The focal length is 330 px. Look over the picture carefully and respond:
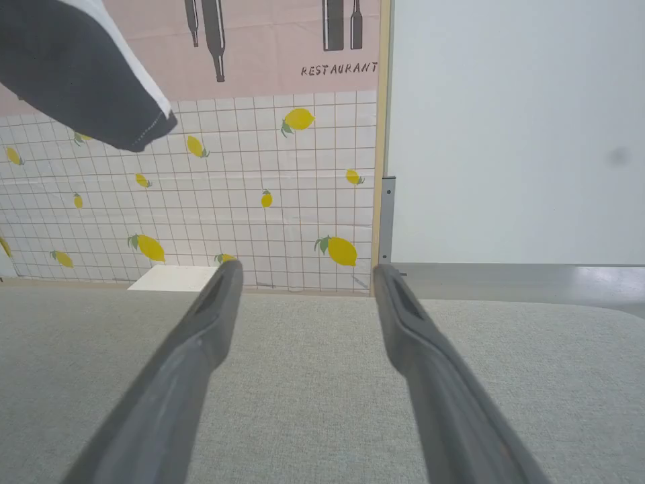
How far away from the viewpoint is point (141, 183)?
0.84m

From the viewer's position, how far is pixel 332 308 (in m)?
0.40

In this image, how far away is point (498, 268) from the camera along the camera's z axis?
1036 mm

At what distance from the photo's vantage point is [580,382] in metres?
0.30

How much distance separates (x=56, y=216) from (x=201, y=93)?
1.975 feet

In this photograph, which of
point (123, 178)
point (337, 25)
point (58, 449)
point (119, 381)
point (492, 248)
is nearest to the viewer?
point (58, 449)

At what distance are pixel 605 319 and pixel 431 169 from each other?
0.61m

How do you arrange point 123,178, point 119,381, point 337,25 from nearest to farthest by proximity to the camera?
point 119,381
point 337,25
point 123,178

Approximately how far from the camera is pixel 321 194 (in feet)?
2.66

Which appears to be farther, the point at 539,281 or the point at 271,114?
the point at 539,281

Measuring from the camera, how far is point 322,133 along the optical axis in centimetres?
75.4

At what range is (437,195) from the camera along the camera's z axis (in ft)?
3.16

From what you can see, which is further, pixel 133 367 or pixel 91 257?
pixel 91 257

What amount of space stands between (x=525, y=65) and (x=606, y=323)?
2.284 ft

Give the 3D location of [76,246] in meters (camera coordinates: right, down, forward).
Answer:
(-0.756, 0.014, 0.944)

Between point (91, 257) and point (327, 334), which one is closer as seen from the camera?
point (327, 334)

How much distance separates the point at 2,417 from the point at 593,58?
1217 mm

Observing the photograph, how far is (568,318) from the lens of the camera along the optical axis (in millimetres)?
388

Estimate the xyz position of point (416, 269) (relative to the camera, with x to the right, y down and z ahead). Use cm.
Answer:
(29.0, 8.7, 106.1)

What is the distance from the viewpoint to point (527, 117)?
0.86 metres

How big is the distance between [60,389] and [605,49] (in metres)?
1.20

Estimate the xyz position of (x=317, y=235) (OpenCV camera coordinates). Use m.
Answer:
(-0.016, -0.016, 0.855)

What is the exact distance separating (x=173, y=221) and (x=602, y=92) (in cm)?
113.6
